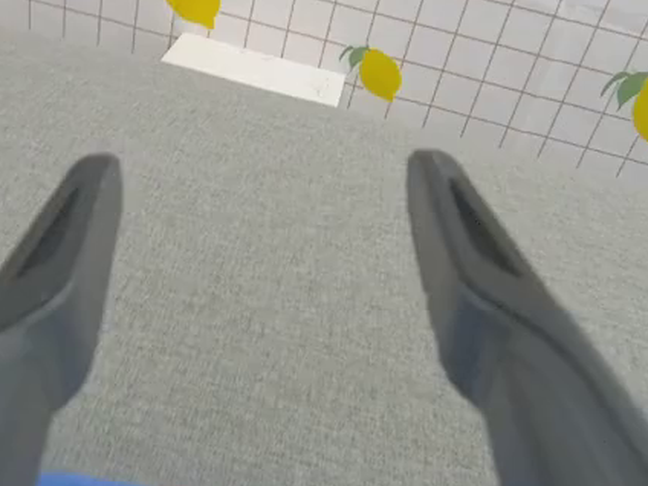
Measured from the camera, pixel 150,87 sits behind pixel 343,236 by 7 cm.
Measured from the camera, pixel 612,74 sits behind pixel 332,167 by 53 cm.
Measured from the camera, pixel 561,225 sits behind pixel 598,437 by 30 cm.
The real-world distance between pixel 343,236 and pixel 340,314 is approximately 5 cm.
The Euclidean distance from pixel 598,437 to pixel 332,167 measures 30 cm.
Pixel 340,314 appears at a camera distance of 29 cm.
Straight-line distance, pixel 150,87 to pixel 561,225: 22 cm.
